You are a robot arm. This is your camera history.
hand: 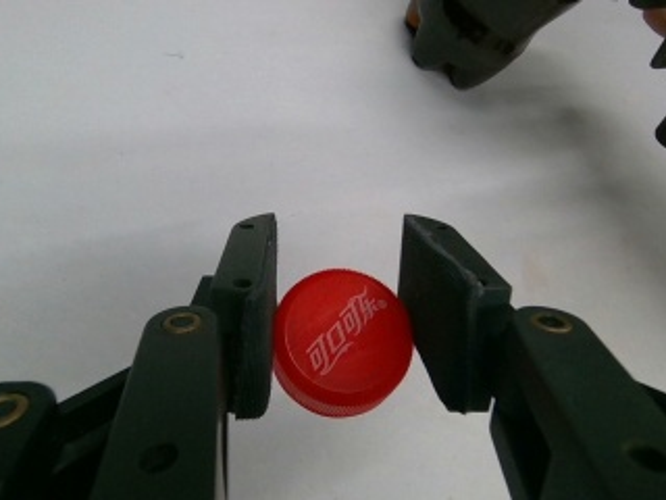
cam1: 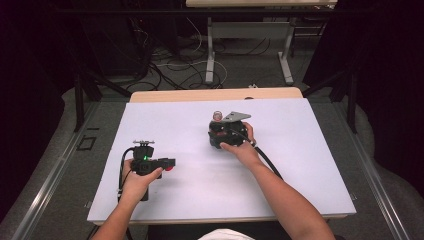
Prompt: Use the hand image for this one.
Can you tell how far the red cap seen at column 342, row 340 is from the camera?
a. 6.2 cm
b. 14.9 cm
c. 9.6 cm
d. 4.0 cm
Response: c

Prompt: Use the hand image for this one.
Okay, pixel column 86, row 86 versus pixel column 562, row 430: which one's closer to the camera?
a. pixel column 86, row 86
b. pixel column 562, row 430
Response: b

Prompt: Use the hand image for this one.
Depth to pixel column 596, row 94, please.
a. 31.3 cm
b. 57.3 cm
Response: a

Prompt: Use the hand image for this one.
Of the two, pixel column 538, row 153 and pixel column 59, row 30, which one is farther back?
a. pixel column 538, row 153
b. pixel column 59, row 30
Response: a

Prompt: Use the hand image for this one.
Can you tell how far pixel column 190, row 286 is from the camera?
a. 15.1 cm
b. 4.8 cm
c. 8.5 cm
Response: a

